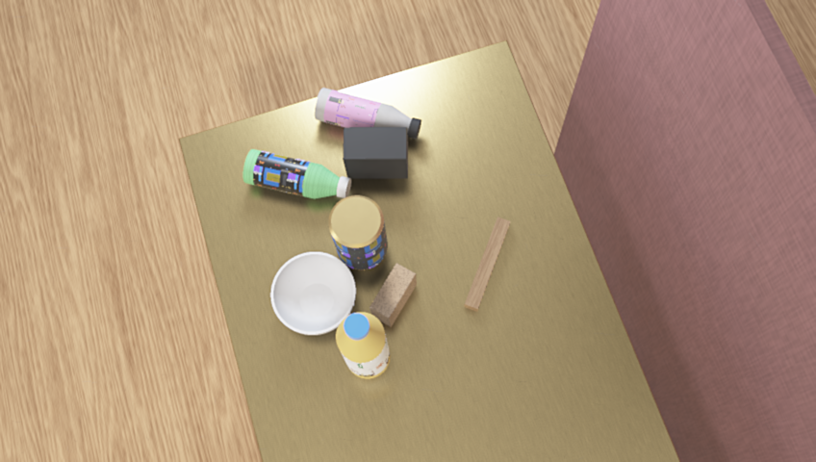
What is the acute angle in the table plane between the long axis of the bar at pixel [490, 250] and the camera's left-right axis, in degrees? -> 69
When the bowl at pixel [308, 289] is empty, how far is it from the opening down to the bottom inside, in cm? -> 4.1
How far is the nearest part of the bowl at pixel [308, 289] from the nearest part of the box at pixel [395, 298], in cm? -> 2.4
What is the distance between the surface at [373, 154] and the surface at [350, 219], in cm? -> 12.0
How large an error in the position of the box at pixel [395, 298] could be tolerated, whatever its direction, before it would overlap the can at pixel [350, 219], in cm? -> 3.0
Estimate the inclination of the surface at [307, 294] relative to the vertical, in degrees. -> 89
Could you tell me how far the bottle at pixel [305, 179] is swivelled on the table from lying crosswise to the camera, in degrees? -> 14
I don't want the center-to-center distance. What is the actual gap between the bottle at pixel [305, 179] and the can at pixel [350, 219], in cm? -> 3.2
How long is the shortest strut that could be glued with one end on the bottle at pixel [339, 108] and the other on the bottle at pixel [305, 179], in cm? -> 7.1
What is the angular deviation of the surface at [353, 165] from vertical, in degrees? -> 0
